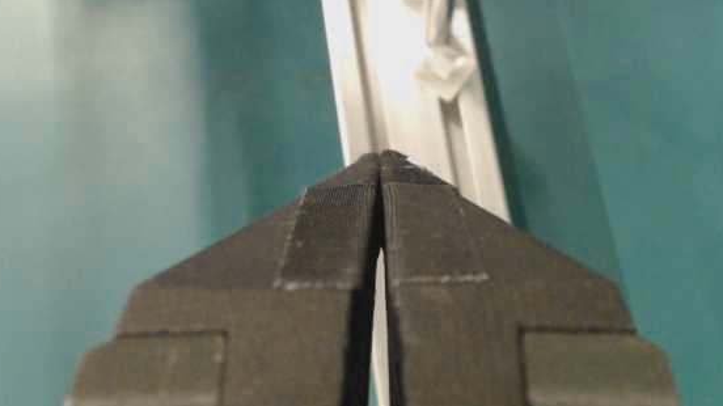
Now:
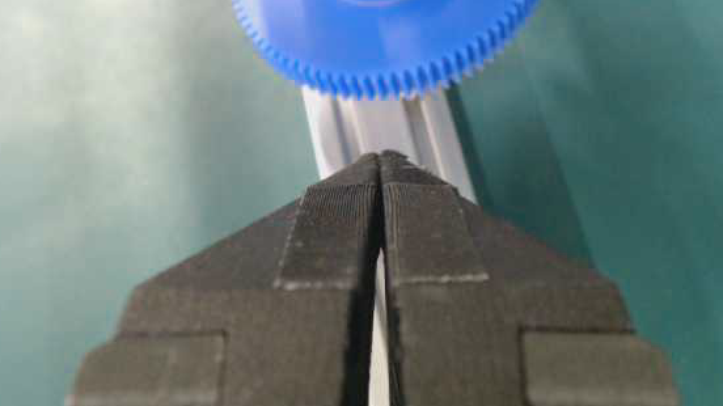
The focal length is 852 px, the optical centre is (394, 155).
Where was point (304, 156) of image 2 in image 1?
[325, 150]
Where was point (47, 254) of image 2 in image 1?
[50, 237]
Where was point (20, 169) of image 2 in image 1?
[22, 140]
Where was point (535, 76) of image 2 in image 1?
[576, 80]
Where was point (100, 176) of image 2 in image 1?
[107, 154]
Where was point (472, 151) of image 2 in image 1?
[503, 159]
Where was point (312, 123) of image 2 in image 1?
[336, 119]
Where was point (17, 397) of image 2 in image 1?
[16, 389]
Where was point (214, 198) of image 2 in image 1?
[227, 189]
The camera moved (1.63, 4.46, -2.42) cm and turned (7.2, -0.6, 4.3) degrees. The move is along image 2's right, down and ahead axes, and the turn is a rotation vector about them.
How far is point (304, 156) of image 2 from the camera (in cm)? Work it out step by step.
Same point in image 1: (325, 150)
Lens distortion: small
Corrected for the turn = (325, 150) rotated by (-7.2, 0.6, -4.3) degrees = (337, 262)
Parallax in y = 262 - 156 = 106 px
Pixels from centre = 262 - 155 = 107 px
Depth = (focal length · move down - pixels from centre · move ahead) / parallax = (852 · 4.46 - 107 · (-2.42)) / 106 = (3799.92 - (-258.94)) / 106 = 4058.86 / 106 = 38.3 cm
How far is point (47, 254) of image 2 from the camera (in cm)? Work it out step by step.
Same point in image 1: (50, 237)
Lens distortion: small
Corrected for the turn = (50, 237) rotated by (-7.2, 0.6, -4.3) degrees = (64, 372)
Parallax in y = 372 - 254 = 118 px
Pixels from centre = 372 - 155 = 217 px
Depth = (focal length · move down - pixels from centre · move ahead) / parallax = (852 · 4.46 - 217 · (-2.42)) / 118 = (3799.92 - (-525.14)) / 118 = 4325.06 / 118 = 36.7 cm
